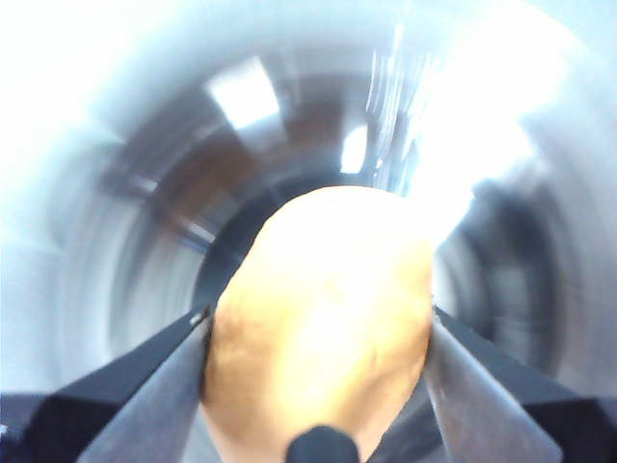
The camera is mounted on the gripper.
Comparing the point at <404, 272> and the point at <108, 111>, the smaller distance from the camera belongs to the point at <404, 272>.
The point at <409, 68> appears at a camera distance of 19.5 centimeters.
The distance between the lens and the point at <128, 112> is 20.4 centimeters.
